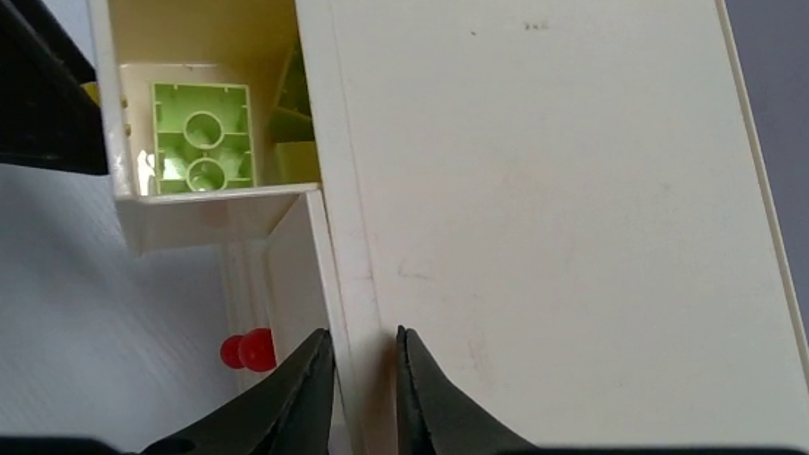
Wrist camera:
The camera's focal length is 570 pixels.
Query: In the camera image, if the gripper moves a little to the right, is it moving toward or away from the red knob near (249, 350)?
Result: away from
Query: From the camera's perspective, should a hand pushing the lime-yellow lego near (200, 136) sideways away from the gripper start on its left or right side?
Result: right
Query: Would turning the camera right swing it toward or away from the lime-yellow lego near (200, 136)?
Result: away from
